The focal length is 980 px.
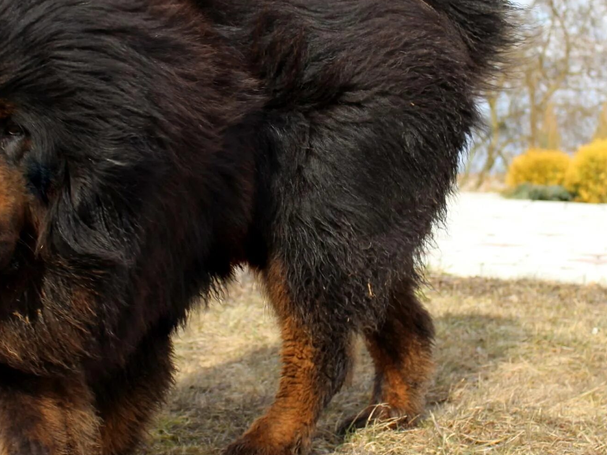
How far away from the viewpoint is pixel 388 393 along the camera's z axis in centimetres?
377

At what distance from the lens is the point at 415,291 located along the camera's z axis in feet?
12.7

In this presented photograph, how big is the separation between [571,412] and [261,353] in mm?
1605

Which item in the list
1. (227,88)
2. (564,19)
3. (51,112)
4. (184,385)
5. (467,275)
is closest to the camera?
(51,112)

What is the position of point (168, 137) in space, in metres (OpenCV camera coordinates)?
(-0.34, -0.23, 2.45)

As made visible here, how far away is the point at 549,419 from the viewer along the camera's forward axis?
12.5ft

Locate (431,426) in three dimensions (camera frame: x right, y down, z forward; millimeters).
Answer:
(472, 734, 3680)

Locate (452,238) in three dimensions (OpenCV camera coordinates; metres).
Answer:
(1.52, 0.10, 10.03)

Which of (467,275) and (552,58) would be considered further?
(552,58)

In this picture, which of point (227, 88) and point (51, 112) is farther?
point (227, 88)

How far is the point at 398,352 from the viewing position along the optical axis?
12.4 ft

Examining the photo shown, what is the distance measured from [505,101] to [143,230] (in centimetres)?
1839

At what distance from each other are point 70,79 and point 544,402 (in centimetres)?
255

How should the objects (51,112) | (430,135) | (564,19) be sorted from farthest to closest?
1. (564,19)
2. (430,135)
3. (51,112)

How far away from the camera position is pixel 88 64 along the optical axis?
232 cm

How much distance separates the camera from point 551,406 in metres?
3.99

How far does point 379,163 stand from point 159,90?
92 cm

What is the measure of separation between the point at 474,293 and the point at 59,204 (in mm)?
4670

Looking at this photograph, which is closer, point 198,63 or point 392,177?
point 198,63

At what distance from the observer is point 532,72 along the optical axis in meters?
19.2

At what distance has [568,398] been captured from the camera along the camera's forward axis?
4.12 metres

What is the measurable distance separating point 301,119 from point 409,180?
1.46ft

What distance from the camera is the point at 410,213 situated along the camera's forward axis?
326 centimetres
